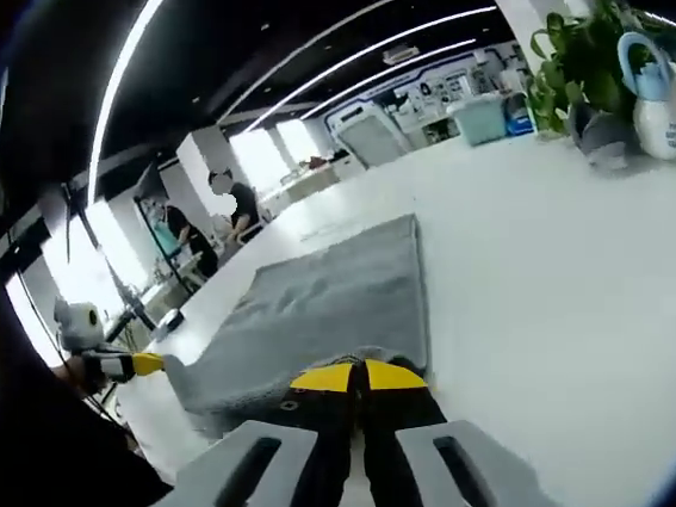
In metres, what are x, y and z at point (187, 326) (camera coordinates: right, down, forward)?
(-0.374, 0.180, 0.526)

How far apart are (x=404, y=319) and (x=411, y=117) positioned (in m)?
3.32

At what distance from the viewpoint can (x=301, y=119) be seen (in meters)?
5.75

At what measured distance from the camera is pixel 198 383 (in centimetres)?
24.9

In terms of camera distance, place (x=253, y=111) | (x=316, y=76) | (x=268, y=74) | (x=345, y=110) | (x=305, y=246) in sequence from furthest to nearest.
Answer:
(x=345, y=110)
(x=253, y=111)
(x=316, y=76)
(x=268, y=74)
(x=305, y=246)

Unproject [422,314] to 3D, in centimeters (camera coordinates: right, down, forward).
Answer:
(7.3, 5.3, 20.5)

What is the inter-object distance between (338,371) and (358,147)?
4.589 feet

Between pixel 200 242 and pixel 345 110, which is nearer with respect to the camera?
pixel 200 242

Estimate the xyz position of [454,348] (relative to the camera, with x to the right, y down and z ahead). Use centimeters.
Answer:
(8.5, 7.1, 16.2)

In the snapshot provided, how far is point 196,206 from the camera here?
441.8 cm

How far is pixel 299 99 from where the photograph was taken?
540.4cm

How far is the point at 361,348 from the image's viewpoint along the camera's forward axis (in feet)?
0.65

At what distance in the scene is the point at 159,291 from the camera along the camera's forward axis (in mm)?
1829

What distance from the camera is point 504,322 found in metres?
0.15

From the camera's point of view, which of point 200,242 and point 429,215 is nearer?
point 429,215

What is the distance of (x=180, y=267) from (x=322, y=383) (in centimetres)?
241.1

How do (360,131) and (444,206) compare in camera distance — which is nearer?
(444,206)

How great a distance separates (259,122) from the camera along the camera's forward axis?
525.5cm

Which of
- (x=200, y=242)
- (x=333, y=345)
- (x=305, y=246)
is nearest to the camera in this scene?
(x=333, y=345)

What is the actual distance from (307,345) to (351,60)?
5786 millimetres

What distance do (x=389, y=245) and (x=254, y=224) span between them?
218.0 cm

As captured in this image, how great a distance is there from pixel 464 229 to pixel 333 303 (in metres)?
0.19

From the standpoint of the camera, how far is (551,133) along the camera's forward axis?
0.36 meters
